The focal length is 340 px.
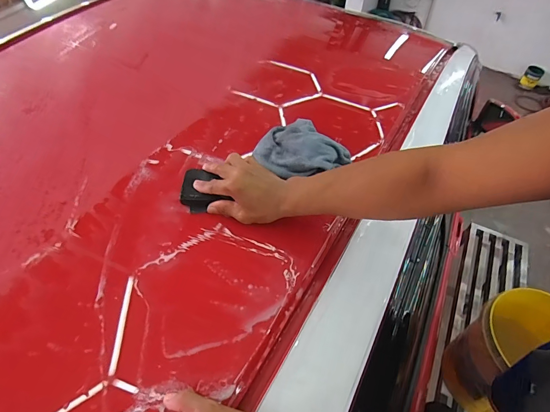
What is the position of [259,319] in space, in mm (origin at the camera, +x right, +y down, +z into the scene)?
(-20, 152, 459)

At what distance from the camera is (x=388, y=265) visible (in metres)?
0.557

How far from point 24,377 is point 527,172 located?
56.8cm

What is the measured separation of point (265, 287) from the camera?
48.3 centimetres

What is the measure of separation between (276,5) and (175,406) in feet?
4.568

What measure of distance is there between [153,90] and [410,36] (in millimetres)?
971

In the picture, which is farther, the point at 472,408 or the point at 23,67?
the point at 472,408

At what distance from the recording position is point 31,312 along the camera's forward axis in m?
0.450

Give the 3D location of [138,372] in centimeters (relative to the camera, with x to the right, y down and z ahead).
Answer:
(-16.2, 20.0, 41.7)

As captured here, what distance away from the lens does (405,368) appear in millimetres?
1095

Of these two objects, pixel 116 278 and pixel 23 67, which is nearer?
pixel 116 278

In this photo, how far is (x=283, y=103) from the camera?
4.881ft

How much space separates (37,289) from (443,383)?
3.815ft

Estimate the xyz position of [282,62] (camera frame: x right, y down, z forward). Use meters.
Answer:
(0.033, -0.588, 1.390)

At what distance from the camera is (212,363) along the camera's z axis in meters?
0.427

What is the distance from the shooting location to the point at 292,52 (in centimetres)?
135.6

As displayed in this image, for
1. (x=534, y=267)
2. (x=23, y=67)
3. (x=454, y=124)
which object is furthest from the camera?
(x=534, y=267)

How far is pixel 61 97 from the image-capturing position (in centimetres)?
70.8

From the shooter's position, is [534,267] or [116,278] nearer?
[116,278]

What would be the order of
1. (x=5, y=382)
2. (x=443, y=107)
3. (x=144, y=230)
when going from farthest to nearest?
1. (x=443, y=107)
2. (x=144, y=230)
3. (x=5, y=382)

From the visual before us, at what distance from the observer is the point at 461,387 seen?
1010mm

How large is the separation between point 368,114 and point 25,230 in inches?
48.94
